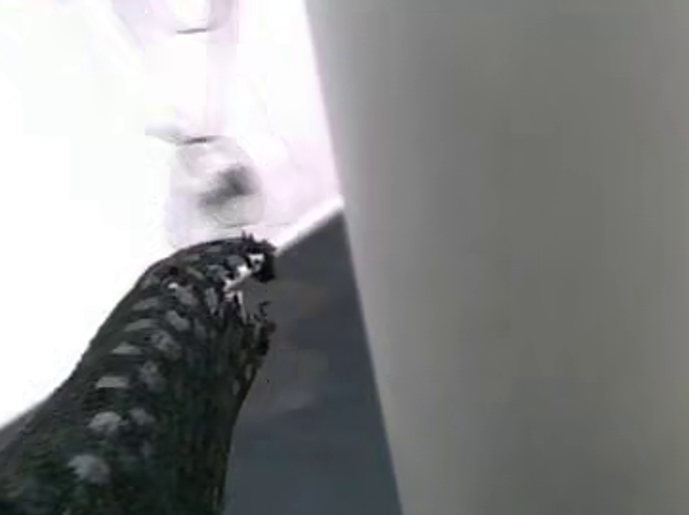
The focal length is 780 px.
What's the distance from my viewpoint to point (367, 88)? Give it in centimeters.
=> 6.0
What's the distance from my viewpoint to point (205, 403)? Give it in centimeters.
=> 7.6
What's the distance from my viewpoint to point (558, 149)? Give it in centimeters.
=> 5.5
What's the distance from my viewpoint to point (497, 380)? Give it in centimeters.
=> 6.0
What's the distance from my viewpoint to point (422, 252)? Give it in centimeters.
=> 6.1
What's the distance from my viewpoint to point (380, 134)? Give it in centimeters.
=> 6.0
